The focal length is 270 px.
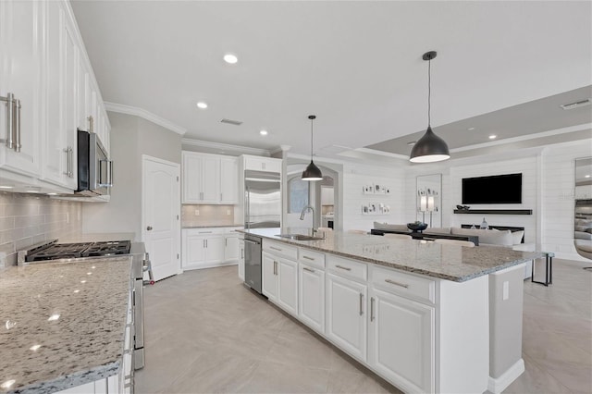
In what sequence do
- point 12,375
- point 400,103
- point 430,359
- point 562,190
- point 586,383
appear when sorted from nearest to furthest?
point 12,375
point 430,359
point 586,383
point 400,103
point 562,190

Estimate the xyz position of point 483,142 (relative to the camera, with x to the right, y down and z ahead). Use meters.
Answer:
(4.87, -1.41, 7.03)

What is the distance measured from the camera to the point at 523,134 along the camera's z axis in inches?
246

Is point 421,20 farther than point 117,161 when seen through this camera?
No

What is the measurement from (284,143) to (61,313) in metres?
5.36

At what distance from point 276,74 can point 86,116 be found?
182 cm

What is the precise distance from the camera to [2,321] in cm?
88

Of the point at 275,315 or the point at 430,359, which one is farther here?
the point at 275,315

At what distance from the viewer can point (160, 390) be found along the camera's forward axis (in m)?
1.87

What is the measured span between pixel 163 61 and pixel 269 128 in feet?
7.70

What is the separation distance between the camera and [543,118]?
5.11 metres

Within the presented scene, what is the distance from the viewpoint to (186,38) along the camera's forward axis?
7.73ft

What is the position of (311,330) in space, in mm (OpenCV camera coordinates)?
(154, 1352, 2734)

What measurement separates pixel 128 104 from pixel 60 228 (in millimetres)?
1989

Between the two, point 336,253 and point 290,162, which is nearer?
point 336,253

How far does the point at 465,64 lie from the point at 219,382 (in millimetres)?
3626

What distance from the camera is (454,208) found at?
801cm

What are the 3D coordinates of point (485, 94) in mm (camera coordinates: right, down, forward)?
(2453, -1325, 3506)

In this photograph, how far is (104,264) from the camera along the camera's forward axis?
5.79 feet

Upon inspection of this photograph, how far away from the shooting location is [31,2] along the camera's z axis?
3.42ft

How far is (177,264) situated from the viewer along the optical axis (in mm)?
4812

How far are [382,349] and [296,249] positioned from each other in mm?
1233

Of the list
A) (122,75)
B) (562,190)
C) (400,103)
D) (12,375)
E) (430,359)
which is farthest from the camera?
(562,190)
